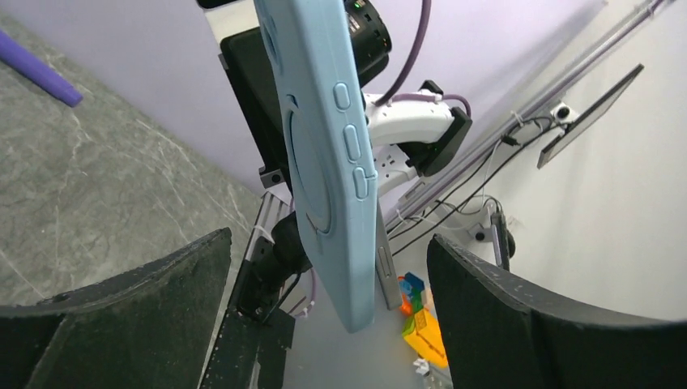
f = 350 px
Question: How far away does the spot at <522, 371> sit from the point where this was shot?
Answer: 6.9 centimetres

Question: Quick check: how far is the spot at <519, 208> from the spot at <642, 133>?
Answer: 39.2 centimetres

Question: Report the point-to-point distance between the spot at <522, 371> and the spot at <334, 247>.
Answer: 7.4 centimetres

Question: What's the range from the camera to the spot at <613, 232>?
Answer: 118.8 centimetres

